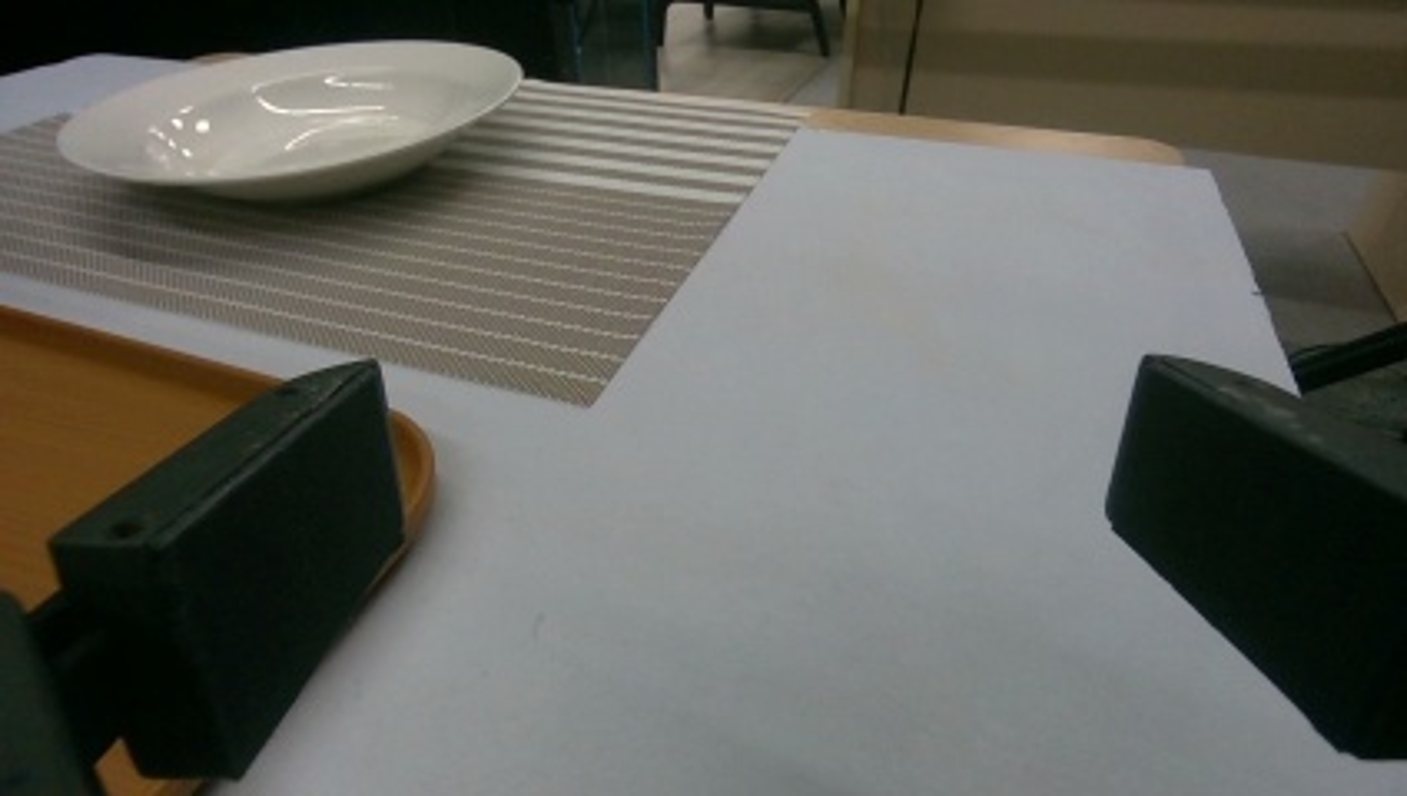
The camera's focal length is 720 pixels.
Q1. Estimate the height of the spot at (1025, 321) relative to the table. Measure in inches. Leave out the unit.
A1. 0.0

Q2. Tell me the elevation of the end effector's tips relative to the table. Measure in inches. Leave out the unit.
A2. 2.6

